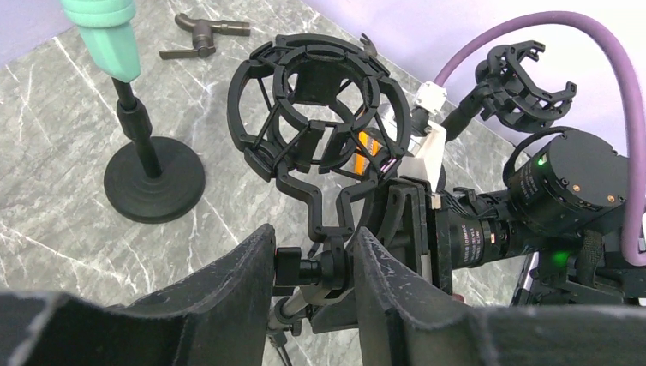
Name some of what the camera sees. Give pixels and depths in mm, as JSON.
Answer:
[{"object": "swivel joint", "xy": [337, 265], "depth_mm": 153}]

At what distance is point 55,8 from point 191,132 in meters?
0.23

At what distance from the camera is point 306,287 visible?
16.2cm

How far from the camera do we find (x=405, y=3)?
0.58m

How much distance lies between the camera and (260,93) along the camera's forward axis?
538 mm

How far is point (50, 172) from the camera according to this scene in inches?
16.54

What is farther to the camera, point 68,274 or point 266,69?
point 68,274

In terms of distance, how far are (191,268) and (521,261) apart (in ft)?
1.46

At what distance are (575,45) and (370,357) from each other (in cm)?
57.0

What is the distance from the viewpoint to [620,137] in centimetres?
55.2

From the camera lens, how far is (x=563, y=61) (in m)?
0.52

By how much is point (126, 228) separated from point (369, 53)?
0.44 m

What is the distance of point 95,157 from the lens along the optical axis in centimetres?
44.0

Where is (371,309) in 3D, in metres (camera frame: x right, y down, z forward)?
(0.012, 0.031, 0.090)

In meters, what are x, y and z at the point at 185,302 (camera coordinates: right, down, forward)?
(-0.027, 0.024, 0.073)

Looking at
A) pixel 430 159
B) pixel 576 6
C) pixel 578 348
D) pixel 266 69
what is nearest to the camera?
pixel 578 348

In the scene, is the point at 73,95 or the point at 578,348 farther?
the point at 73,95

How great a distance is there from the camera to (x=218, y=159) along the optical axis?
47.7 centimetres
